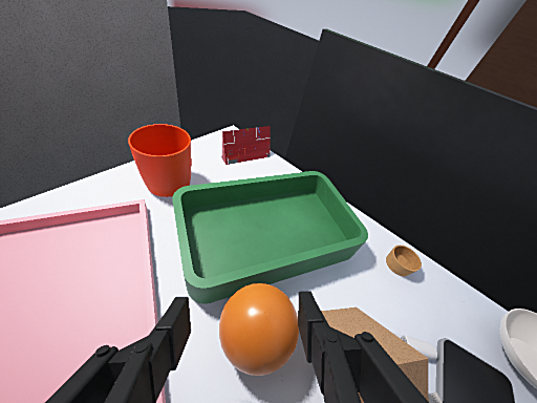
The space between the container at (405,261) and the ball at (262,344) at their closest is 158 mm.
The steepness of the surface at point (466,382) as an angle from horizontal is 0°.
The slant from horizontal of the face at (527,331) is 41°.
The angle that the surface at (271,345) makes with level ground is 37°.
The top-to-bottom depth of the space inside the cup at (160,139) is 67 mm.
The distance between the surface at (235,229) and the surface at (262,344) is 144 mm.
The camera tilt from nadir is 44°.
